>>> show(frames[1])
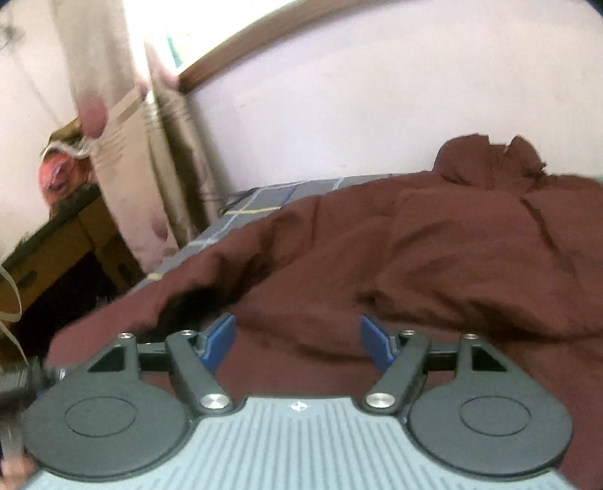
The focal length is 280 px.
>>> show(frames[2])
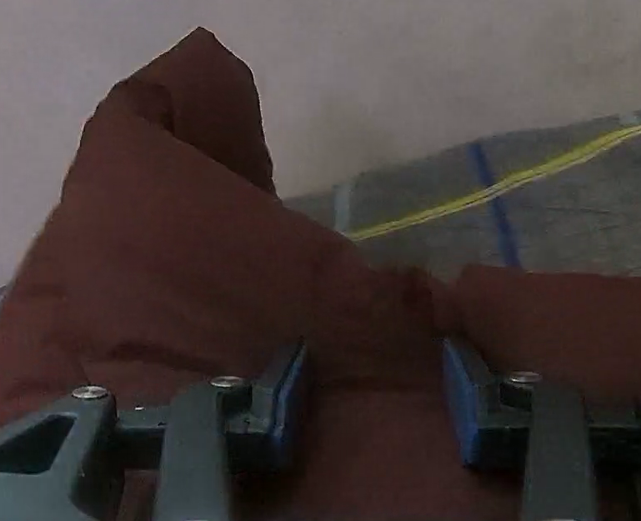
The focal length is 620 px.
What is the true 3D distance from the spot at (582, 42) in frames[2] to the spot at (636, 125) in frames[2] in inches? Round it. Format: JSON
{"answer_in": 3}
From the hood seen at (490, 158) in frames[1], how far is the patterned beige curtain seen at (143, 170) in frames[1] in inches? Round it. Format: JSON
{"answer_in": 29}
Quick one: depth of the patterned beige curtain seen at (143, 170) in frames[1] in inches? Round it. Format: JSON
{"answer_in": 24}
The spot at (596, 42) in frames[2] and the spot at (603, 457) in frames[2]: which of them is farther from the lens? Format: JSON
{"answer": "spot at (596, 42) in frames[2]"}
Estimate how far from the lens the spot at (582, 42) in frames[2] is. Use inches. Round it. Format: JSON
{"answer_in": 14}
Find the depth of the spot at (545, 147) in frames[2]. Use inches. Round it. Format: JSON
{"answer_in": 13}
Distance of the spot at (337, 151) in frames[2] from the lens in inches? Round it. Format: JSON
{"answer_in": 18}
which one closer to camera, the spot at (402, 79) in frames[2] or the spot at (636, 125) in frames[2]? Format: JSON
{"answer": "spot at (636, 125) in frames[2]"}
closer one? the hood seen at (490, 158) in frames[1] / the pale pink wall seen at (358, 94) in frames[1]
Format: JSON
{"answer": "hood"}
